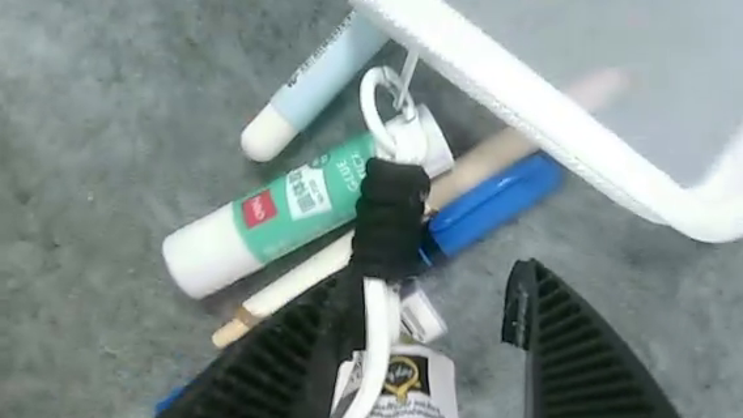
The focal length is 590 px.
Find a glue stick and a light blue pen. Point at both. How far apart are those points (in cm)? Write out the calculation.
Glue stick: pixel (219, 248), depth: about 16.2 cm
Light blue pen: pixel (356, 39), depth: about 15.3 cm
Offset across the image: about 6.7 cm
Depth offset = 16.2 - 15.3 = 0.9 cm
Straight-line distance = sqrt(offset across the image^2 + depth offset^2) = sqrt(6.7^2 + 0.9^2) = 6.8 cm
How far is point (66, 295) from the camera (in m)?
0.175
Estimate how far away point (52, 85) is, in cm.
16.1
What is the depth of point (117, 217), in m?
0.170
